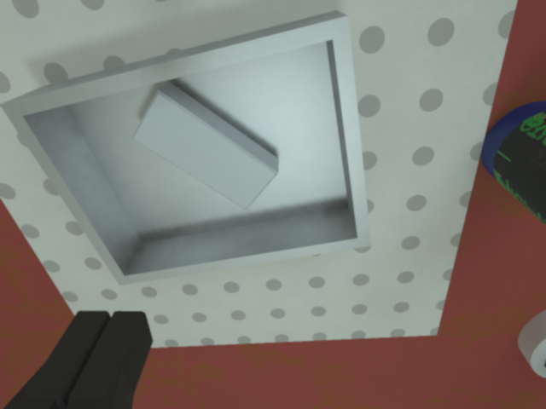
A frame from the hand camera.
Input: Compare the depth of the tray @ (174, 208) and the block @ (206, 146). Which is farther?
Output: tray
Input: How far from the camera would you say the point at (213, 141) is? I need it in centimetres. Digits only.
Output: 18.4
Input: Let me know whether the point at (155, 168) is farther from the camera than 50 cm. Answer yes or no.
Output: No
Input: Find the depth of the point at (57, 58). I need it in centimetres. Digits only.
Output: 18.5
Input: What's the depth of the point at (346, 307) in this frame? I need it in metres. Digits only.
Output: 0.287
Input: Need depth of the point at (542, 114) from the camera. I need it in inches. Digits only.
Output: 7.0
